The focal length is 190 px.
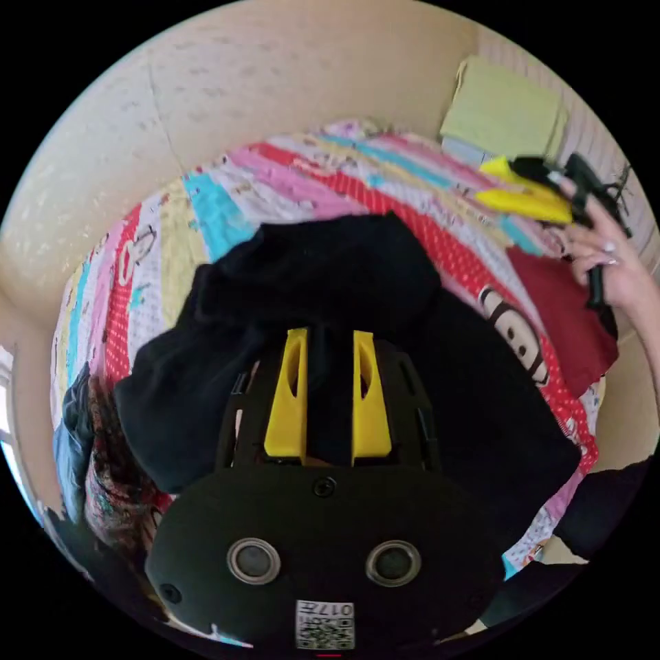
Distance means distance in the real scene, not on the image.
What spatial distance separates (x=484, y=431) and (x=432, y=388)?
0.10m

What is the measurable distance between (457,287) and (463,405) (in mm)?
190

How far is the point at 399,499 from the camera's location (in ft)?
0.14

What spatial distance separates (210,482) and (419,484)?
65 millimetres

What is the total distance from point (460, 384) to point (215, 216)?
0.61 meters

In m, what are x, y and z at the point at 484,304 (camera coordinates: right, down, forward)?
(0.253, -0.056, 0.261)

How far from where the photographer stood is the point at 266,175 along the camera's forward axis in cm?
47.7

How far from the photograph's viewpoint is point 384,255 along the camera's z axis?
0.848 feet

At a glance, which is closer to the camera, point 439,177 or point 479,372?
point 479,372

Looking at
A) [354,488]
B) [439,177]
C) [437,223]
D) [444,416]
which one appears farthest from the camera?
[439,177]

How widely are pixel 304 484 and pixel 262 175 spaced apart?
0.75 meters

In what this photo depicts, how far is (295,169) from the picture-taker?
1.586 feet

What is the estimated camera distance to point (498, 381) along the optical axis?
0.21m

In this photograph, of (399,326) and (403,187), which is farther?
(403,187)

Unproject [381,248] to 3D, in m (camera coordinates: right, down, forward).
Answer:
(0.074, -0.132, 0.264)

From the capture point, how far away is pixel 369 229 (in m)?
0.28

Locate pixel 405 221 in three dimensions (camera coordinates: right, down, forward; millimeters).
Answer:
(154, -243, 345)

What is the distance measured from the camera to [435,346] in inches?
9.02

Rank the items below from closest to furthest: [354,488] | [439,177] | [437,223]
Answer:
1. [354,488]
2. [437,223]
3. [439,177]

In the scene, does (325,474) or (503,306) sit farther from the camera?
(503,306)

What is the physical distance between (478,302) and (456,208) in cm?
32.3

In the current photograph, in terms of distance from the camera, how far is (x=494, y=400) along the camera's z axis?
0.645 ft

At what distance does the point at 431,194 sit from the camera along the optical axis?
1.323ft
